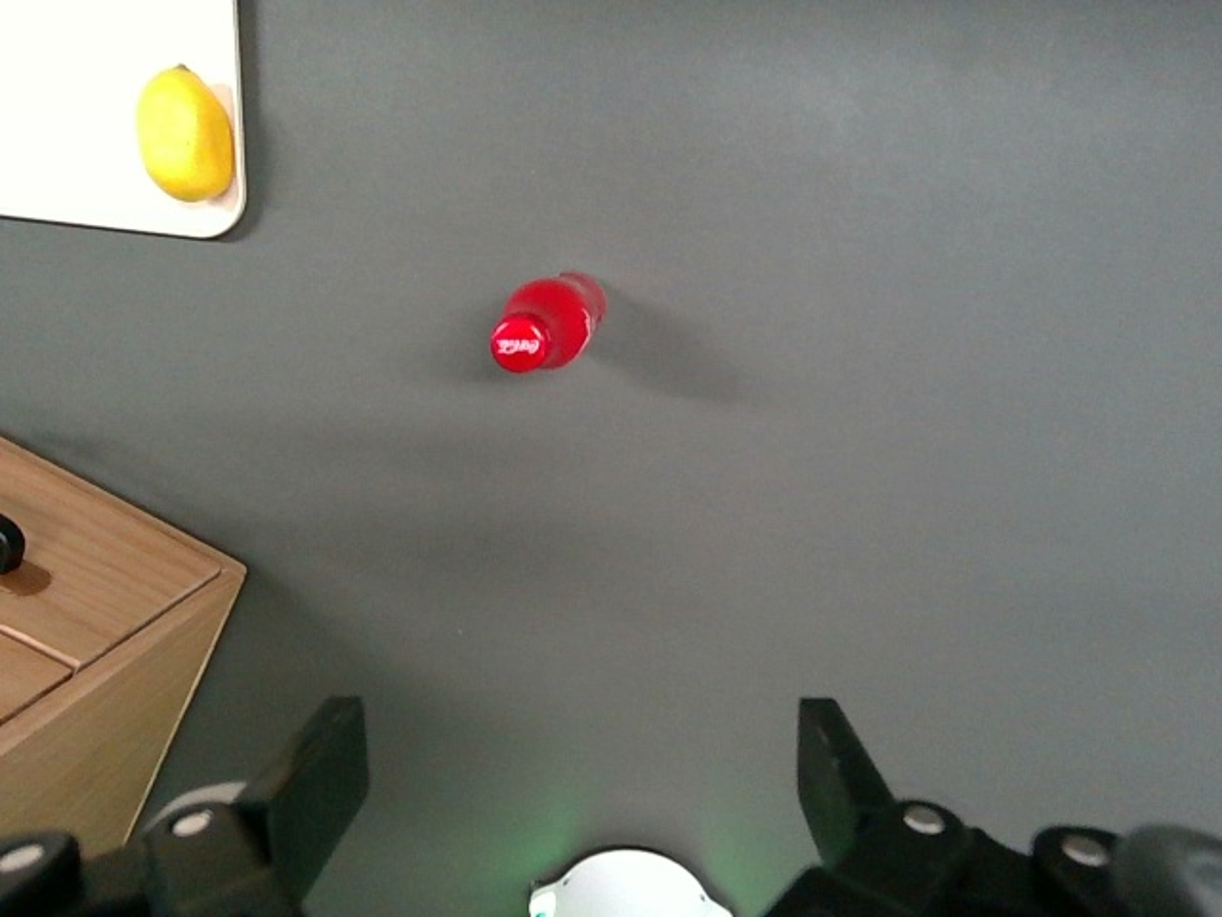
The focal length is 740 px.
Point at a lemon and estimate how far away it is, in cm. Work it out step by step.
Pixel: (184, 132)
Endpoints: (140, 147), (228, 122)
Size in the image = sqrt((228 - 140)**2 + (147 - 122)**2) = 91 px
Physical size ~ 5.7 cm
Distance = focal length * physical size / size in the image = 740 * 5.7 / 91 = 46.4 cm
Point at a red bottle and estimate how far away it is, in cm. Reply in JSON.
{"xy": [554, 314], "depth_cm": 38.4}
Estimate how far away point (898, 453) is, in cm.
55.7
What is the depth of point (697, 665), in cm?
62.3
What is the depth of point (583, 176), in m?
0.510
